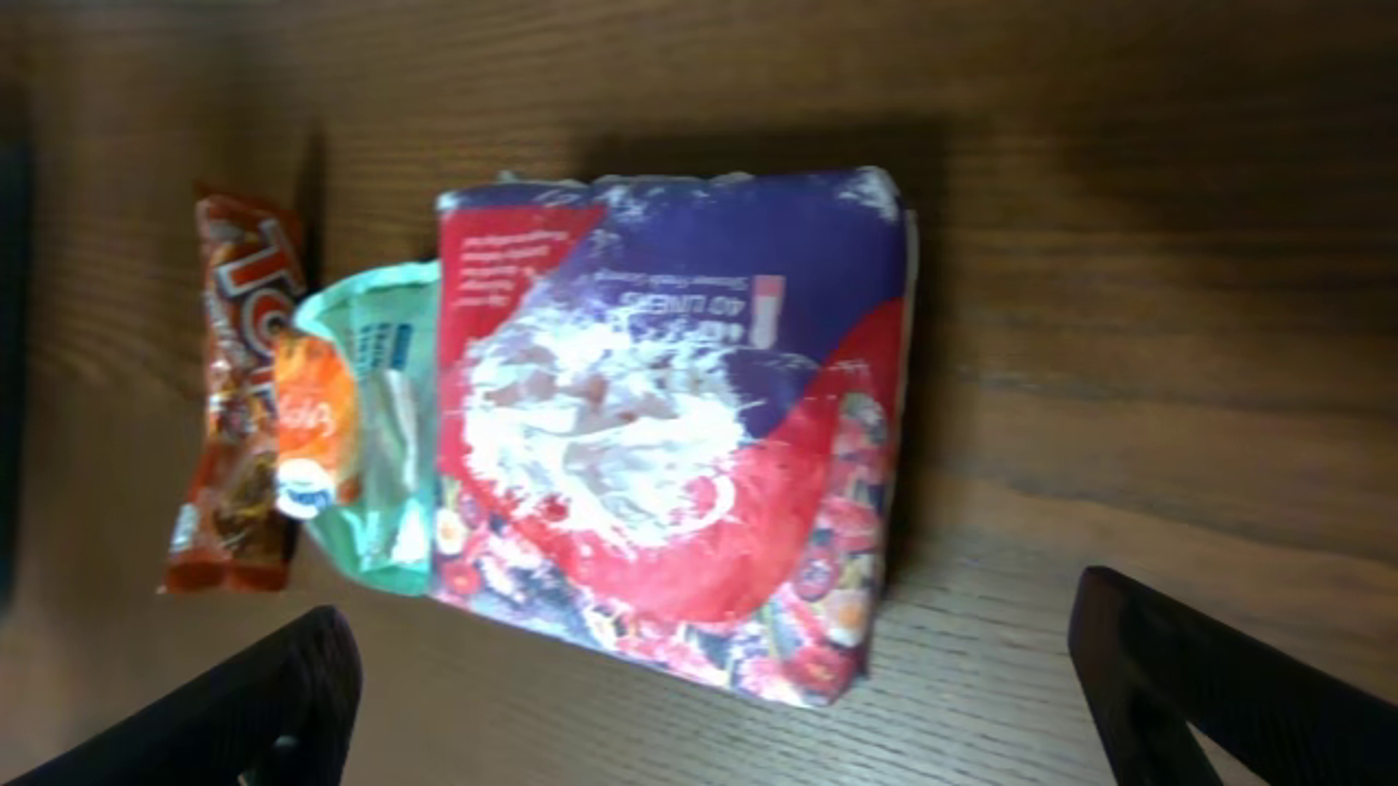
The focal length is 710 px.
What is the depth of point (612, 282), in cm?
16.9
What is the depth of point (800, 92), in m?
0.209
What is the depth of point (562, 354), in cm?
17.1
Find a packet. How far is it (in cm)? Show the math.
Location: (230, 542)
Opposite edges: (226, 585), (261, 202)
Size in pixels = sqrt((261 - 226)^2 + (585 - 202)^2) = 385 px
Physical size: about 16.2 cm
Distance = focal length * physical size / size in pixels = 710 * 16.2 / 385 = 29.9 cm
